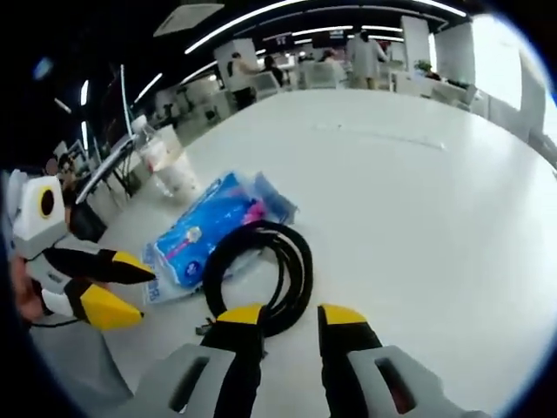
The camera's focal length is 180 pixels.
Camera-to-white table located at (418, 200) range? 18.5 cm
From this vantage point, how far off is the point at (302, 246)? 15.2 cm
What is the depth value of the point at (416, 277)? 12.9 cm
Am I right that the point at (228, 86) is closer to the camera than the point at (273, 70), or not? (yes/no) no
I'd like the distance from the camera to the point at (277, 217). 19.5 cm
Give me the depth of the point at (283, 253). 16.6 cm
Distance of the point at (440, 260) from the lens? 13.0 cm
Distance of the white table located at (418, 200) relative to the point at (273, 70)? 295.6 cm
